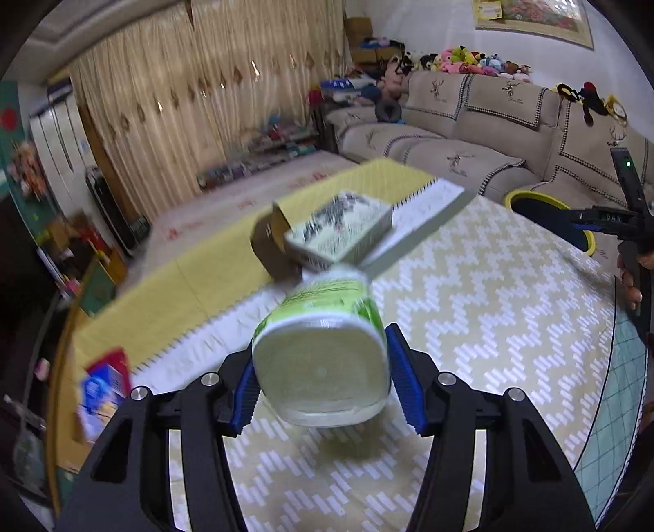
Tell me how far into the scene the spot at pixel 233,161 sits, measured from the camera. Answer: 2.27 m
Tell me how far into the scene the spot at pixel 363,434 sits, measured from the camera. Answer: 0.14 m
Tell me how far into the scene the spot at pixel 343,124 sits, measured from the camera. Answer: 1.88 m
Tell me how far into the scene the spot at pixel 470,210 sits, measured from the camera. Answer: 0.32 m
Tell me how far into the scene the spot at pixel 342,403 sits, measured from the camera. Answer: 0.09 m
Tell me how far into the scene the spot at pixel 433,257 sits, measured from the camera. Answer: 0.26 m
